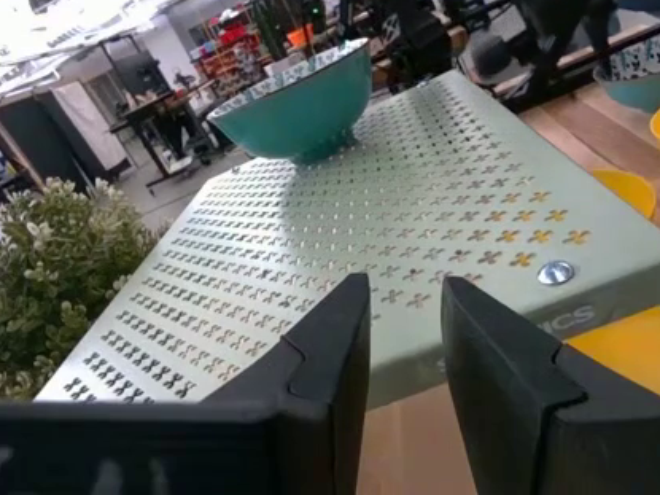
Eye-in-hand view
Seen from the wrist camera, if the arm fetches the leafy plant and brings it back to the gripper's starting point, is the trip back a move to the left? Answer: no
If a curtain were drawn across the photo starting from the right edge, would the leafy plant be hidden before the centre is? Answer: no
